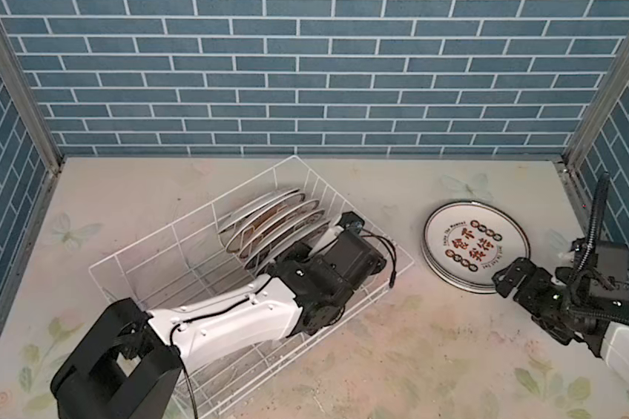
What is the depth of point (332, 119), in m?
1.187
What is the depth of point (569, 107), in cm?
117.3
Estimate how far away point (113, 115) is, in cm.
118.6
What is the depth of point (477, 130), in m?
1.220
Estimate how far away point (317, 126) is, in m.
1.204
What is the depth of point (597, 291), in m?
0.686
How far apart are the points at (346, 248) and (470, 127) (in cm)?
66.4
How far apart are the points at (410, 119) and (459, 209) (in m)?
0.236
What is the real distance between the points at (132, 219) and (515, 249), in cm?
76.0
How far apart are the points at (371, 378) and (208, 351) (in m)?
0.458
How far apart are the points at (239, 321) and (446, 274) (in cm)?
54.2
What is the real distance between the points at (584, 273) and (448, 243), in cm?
36.8
